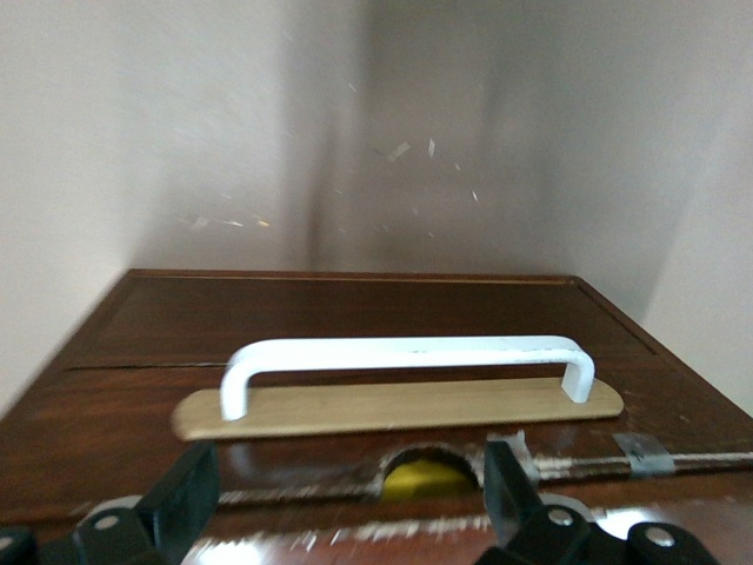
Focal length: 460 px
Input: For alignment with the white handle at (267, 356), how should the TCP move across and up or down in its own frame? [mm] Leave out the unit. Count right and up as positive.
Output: -35, 33
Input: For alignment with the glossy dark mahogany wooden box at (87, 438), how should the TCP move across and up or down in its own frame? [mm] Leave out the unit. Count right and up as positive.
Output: -106, 1
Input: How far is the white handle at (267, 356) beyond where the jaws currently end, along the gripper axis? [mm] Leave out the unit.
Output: 21
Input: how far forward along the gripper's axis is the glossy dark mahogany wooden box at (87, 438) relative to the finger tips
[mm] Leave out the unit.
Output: 16
